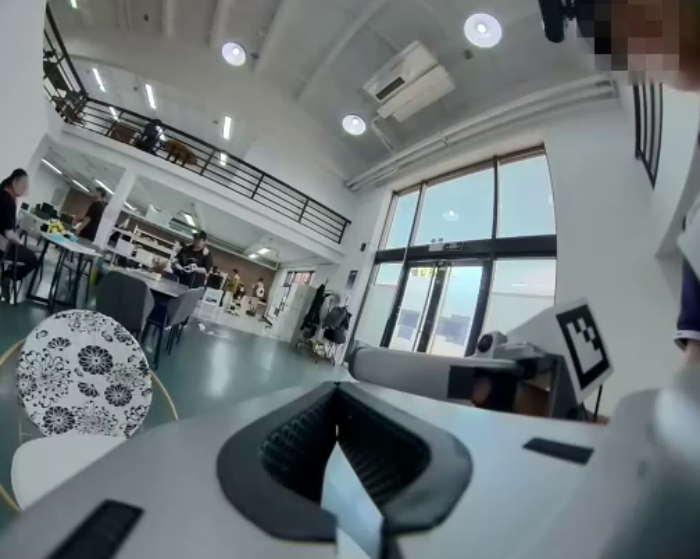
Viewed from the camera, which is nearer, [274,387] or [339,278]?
[274,387]

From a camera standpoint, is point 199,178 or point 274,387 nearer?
point 274,387

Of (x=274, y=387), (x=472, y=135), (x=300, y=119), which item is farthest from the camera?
(x=300, y=119)

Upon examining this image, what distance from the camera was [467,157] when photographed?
3.289m

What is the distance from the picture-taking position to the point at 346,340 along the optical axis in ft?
13.553

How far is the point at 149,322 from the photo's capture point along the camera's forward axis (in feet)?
4.454

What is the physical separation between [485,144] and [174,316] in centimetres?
489.8

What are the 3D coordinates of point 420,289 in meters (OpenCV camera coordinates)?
(1.229, 0.169, 3.612)

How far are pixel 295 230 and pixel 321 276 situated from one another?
1501 millimetres

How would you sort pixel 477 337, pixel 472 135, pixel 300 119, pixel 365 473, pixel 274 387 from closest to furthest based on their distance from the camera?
pixel 365 473
pixel 274 387
pixel 477 337
pixel 472 135
pixel 300 119

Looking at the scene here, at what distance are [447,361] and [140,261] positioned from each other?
4827mm

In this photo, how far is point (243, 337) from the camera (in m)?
3.618

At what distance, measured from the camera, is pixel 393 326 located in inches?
147.01

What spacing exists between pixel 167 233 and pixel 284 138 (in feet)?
10.862

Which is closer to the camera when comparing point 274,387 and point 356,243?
point 274,387

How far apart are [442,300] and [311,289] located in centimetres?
290.9

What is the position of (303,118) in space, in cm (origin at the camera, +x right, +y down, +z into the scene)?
(-100.7, -378.4, 411.2)

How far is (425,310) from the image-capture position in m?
3.385

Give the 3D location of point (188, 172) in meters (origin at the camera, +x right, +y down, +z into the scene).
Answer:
(-3.094, -2.119, 3.119)

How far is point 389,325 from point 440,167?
3.221 meters

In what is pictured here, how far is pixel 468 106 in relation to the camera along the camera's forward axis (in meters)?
2.988

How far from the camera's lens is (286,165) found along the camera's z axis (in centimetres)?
439.1

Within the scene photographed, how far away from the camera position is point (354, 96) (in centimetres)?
344.0
